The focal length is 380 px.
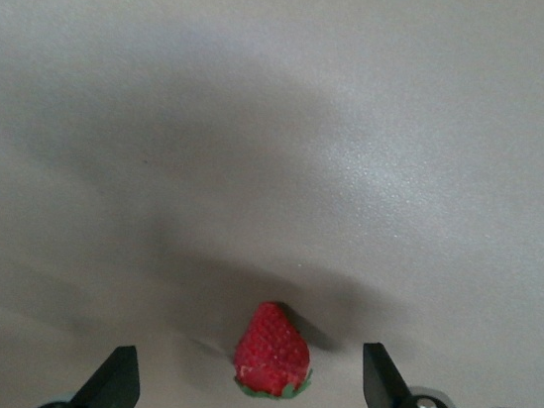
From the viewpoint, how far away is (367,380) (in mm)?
143

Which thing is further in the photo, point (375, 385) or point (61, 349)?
point (61, 349)

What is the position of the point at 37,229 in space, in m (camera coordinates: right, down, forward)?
(-0.095, 0.010, 0.155)

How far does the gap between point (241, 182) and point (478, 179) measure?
0.312ft

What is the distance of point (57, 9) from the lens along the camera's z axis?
14.2 cm

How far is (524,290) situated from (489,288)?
15mm

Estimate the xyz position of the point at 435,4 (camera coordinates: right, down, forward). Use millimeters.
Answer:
(60, -74, 142)

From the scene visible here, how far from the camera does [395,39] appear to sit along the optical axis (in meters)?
0.144

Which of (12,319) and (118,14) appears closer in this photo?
(118,14)

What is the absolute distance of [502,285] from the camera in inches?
6.31

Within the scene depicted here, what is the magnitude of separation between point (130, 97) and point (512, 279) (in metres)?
0.173

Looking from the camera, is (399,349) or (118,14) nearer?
(118,14)

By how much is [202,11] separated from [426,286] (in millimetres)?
141

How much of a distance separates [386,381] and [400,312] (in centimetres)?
4.9

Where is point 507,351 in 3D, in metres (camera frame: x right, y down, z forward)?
(0.105, 0.065, 0.165)

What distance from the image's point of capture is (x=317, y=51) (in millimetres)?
144

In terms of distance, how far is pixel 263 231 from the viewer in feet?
0.512

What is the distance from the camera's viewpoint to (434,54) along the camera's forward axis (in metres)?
0.145

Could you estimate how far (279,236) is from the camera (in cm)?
15.6

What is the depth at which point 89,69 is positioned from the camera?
145 millimetres

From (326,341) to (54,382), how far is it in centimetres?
12.2
